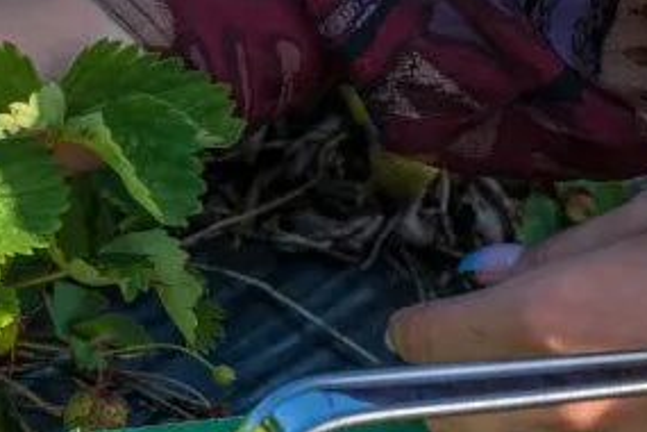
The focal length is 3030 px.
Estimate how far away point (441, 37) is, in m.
0.974
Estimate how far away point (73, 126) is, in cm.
89.7
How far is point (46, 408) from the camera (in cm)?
102.5
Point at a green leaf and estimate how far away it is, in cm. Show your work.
Location: (150, 80)
Edge pixels: (73, 64), (241, 126)
Apparent span = √((241 − 73)² + (126 − 64)²) = 179 px
Physical span ≈ 5.5 cm
Depth = focal length × physical span ÷ apparent span = 3030 × 5.5 ÷ 179 = 93.1 cm
